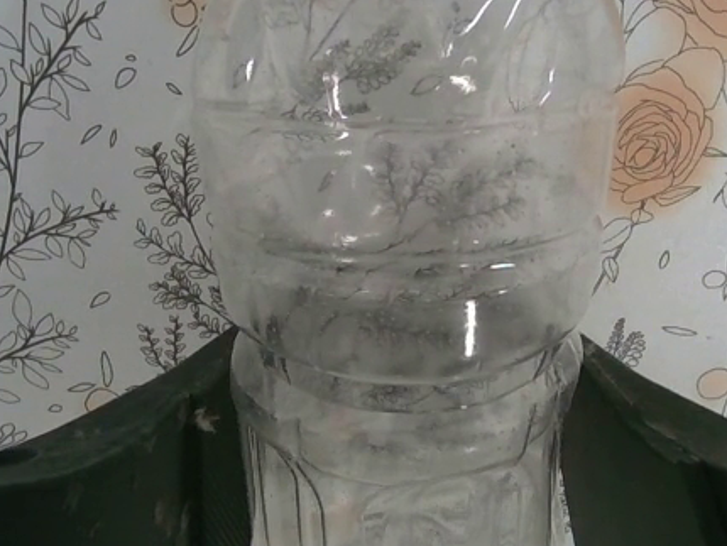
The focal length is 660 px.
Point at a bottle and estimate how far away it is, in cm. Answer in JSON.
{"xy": [411, 51], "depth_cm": 10.9}
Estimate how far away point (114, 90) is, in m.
0.13
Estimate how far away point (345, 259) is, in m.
0.11
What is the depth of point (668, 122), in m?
0.14
